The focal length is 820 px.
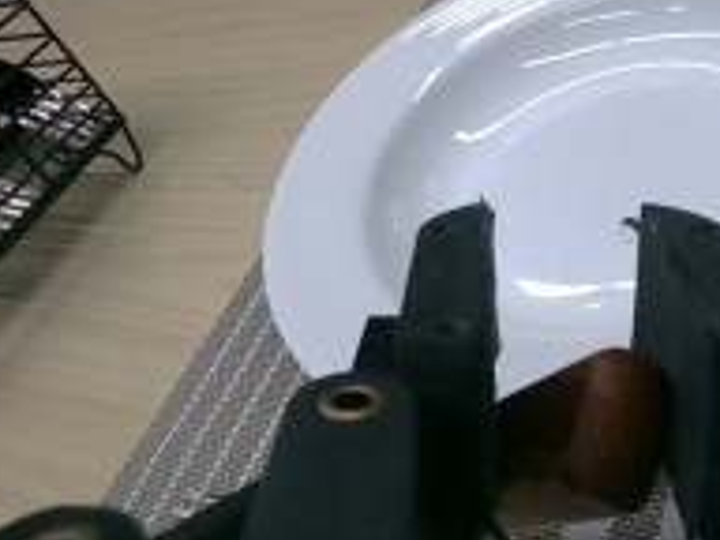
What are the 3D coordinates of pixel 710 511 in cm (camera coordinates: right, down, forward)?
(3.4, 2.4, 7.7)

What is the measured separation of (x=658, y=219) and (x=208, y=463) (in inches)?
7.86

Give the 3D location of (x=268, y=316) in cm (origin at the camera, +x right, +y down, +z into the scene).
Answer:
(-3.1, 1.6, 29.6)

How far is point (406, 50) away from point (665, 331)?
0.769 feet

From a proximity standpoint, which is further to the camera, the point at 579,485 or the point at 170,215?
the point at 170,215

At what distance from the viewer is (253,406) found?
27.2 cm

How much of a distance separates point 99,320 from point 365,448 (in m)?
0.298

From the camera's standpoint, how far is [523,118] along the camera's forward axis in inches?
11.29

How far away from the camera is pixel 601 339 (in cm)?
21.0

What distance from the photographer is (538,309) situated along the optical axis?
0.761ft

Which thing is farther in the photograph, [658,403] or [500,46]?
[500,46]

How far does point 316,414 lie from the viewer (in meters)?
0.070

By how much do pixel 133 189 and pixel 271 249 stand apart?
0.170 metres

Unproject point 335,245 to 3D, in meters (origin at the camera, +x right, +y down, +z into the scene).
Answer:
(-0.006, -0.008, 0.252)

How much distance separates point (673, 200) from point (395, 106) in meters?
0.105

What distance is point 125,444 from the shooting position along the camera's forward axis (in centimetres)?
29.0

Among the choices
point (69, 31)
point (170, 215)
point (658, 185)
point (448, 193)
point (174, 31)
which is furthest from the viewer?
point (69, 31)

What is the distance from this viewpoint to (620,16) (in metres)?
0.277

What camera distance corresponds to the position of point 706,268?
8.2cm

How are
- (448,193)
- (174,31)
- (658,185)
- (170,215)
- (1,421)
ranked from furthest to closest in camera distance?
(174,31), (170,215), (1,421), (448,193), (658,185)

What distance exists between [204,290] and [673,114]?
185mm

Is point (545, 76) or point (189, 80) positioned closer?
point (545, 76)

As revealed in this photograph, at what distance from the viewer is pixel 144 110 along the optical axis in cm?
45.9
